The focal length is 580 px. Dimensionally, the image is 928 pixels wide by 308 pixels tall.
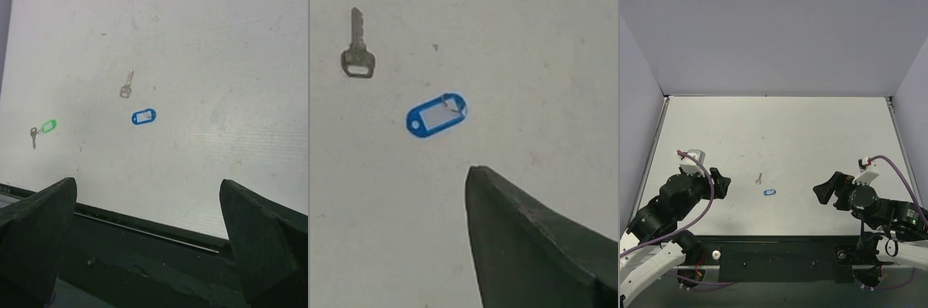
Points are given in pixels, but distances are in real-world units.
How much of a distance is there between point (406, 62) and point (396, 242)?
0.410 ft

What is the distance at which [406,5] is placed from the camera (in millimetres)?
421

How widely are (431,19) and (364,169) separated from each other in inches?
4.94

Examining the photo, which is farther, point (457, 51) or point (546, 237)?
point (457, 51)

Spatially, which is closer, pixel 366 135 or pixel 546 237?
pixel 546 237

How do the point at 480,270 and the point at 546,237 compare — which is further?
the point at 480,270

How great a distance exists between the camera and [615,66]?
19.57 inches

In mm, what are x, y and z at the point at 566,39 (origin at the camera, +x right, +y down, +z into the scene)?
(80, -92, 480)

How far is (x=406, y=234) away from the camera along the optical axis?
0.388m

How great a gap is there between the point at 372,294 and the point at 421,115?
124 millimetres

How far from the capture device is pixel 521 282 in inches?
4.18

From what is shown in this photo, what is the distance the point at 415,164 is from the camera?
1.312 feet

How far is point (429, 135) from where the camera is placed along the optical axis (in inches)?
16.09

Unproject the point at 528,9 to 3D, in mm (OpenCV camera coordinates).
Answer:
(50, -114, 469)

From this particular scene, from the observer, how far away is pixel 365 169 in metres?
0.383

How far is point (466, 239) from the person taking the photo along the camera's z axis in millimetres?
406

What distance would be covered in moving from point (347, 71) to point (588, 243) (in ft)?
1.024

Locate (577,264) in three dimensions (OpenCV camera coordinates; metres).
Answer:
(0.016, 0.016, 0.090)

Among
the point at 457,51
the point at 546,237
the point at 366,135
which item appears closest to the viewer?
the point at 546,237

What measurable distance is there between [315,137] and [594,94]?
0.751 feet

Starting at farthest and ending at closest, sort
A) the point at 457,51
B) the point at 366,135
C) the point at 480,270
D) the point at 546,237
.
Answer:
the point at 457,51
the point at 366,135
the point at 480,270
the point at 546,237

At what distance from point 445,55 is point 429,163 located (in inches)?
3.23

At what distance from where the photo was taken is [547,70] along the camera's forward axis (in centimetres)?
46.6
